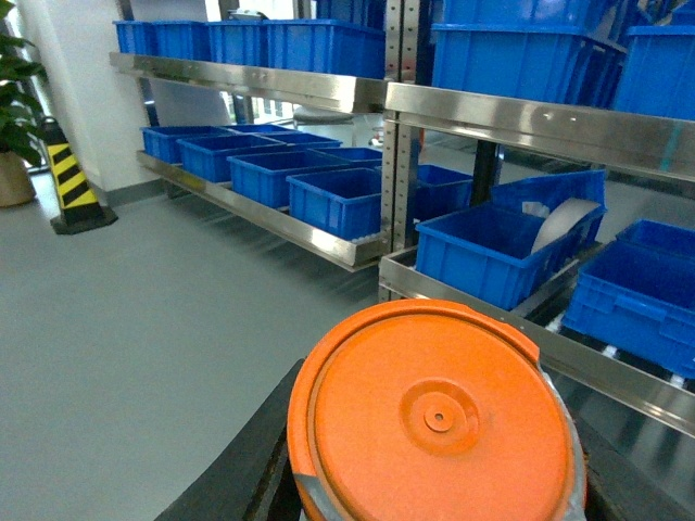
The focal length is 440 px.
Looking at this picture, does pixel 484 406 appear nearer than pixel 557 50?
Yes

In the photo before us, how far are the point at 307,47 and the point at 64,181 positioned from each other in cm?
189.9

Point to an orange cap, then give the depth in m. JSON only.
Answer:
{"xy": [434, 418], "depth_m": 0.067}

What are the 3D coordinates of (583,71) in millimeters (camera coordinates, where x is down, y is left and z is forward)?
(-462, -534, 1002)

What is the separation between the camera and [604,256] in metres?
1.323

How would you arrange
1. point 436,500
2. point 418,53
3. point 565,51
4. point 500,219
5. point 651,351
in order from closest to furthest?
point 436,500 < point 565,51 < point 651,351 < point 418,53 < point 500,219

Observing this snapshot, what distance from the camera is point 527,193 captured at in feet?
5.383

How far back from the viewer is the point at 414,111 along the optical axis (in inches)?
46.37

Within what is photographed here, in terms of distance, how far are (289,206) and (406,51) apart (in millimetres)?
793

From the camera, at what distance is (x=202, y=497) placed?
0.200 feet

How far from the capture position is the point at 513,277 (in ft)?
3.934

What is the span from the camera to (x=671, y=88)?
0.809m

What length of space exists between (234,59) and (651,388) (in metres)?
1.782

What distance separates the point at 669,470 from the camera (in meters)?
1.224

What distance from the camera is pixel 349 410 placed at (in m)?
0.068

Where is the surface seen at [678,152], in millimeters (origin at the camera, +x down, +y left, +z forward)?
(-222, -613, 816)

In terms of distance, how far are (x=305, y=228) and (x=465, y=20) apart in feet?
3.065
